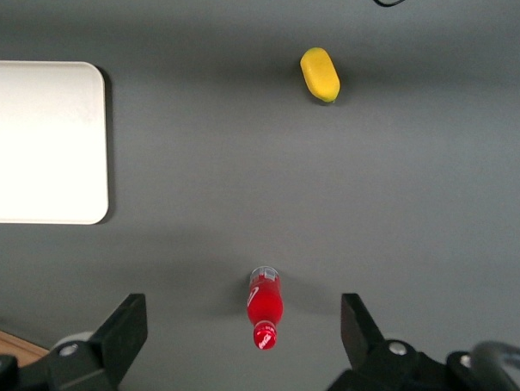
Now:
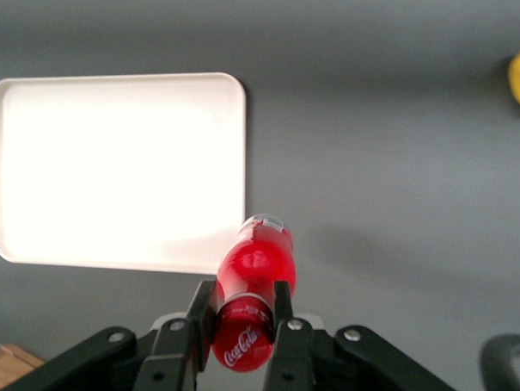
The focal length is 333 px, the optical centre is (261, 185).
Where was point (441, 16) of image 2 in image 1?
[254, 23]
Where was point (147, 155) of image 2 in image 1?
[24, 131]
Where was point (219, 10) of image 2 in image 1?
[79, 10]
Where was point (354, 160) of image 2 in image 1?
[192, 135]
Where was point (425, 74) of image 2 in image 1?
[244, 67]
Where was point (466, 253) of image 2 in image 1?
[277, 204]
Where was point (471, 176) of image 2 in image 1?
[279, 146]
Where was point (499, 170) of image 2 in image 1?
[299, 142]
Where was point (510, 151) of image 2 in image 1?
[306, 127]
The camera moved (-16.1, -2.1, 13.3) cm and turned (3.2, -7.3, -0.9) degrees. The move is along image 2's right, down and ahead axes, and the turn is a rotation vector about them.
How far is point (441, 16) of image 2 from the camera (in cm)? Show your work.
Same point in image 1: (254, 23)
Lens distortion: small
Without the rotation = (254, 23) rotated by (-3.2, 7.3, 0.9) degrees = (299, 45)
Parallax in x = 299 - 441 = -142 px
Pixels from centre = 299 - 261 = 38 px
Depth = (focal length * move right - pixels from centre * move ahead) / parallax = (333 * (-16.1) - 38 * 13.3) / (-142) = (-5361.3 - 505.4) / (-142) = -5866.7 / (-142) = 41.3 cm
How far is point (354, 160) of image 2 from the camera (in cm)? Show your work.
Same point in image 1: (192, 135)
Lens distortion: small
Without the rotation = (192, 135) rotated by (-3.2, 7.3, 0.9) degrees = (236, 154)
Parallax in x = 236 - 354 = -118 px
Pixels from centre = 236 - 261 = -25 px
Depth = (focal length * move right - pixels from centre * move ahead) / parallax = (333 * (-16.1) - (-25) * 13.3) / (-118) = (-5361.3 - (-332.5)) / (-118) = -5028.8 / (-118) = 42.6 cm
